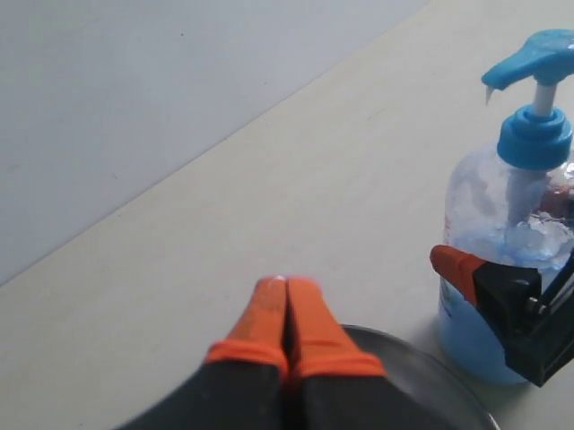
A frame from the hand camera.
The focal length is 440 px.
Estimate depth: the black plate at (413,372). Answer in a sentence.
From the lens, the black plate at (413,372) is about 37.0cm away.
